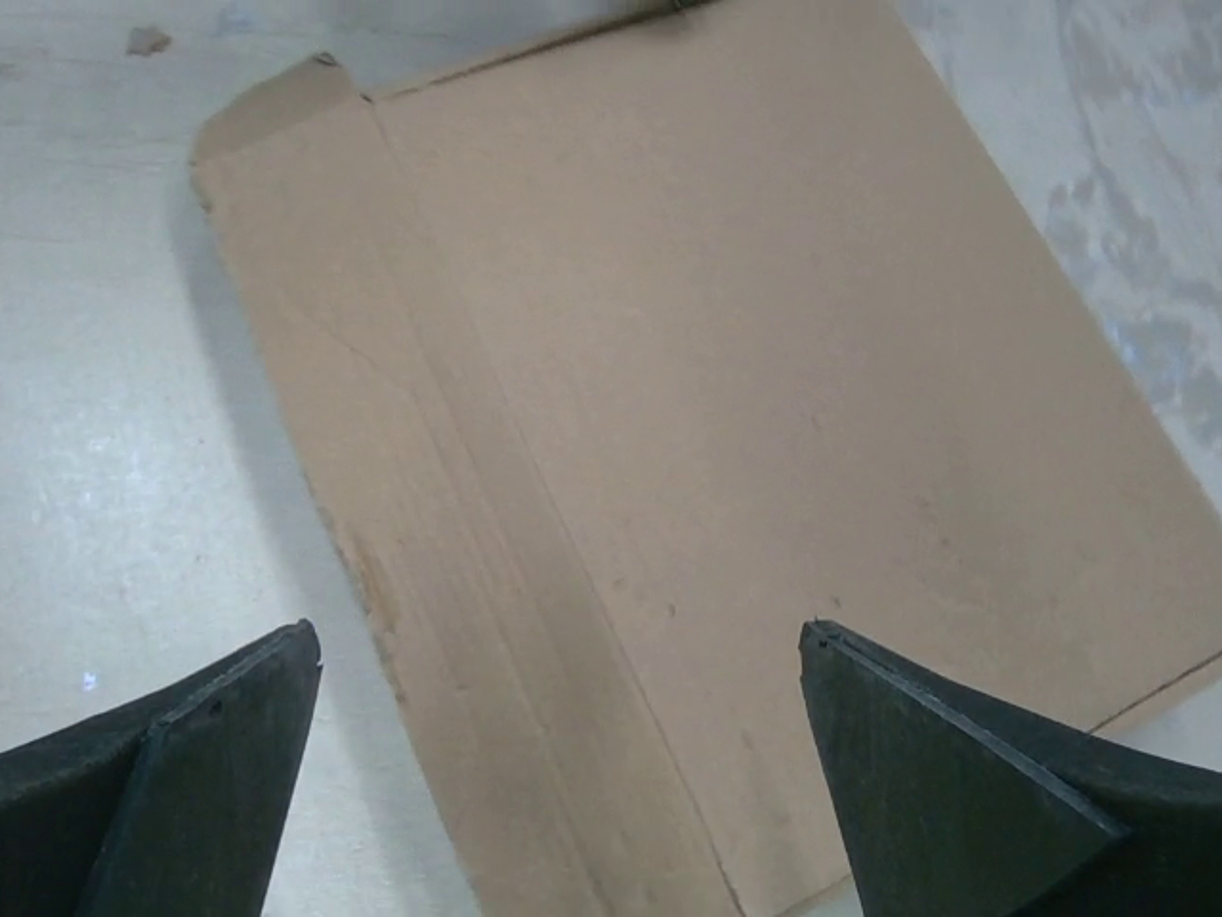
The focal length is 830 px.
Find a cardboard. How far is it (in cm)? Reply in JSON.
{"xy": [709, 400], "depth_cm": 23.6}
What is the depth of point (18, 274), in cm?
29.1
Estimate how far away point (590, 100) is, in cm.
25.9
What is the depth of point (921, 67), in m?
0.277
